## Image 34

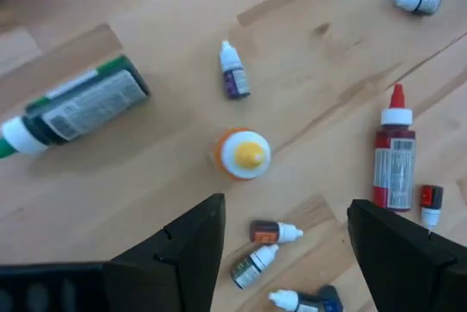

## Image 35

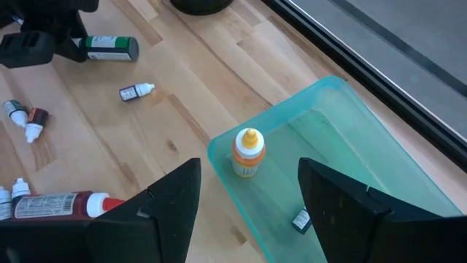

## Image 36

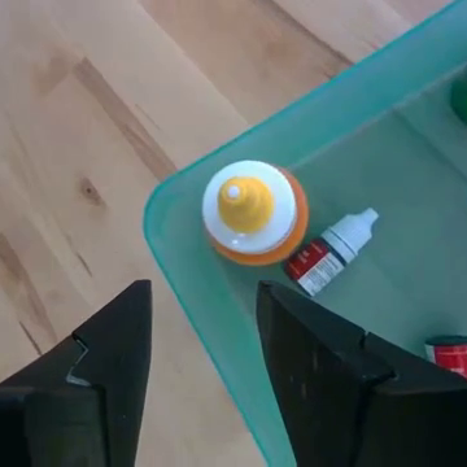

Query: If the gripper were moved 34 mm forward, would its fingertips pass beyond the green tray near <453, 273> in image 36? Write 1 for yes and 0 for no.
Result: 0
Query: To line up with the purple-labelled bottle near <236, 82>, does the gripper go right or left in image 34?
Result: left
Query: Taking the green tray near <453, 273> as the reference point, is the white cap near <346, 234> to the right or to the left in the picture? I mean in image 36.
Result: left
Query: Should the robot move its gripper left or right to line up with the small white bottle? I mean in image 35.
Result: left
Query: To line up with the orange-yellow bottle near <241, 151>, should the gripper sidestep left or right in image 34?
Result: left
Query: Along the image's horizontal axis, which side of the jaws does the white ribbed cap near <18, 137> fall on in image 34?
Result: left
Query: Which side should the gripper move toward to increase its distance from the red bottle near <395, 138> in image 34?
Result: left
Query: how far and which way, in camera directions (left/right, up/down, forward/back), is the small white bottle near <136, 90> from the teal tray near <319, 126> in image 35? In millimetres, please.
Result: 263 mm to the left; 52 mm up; 6 mm forward
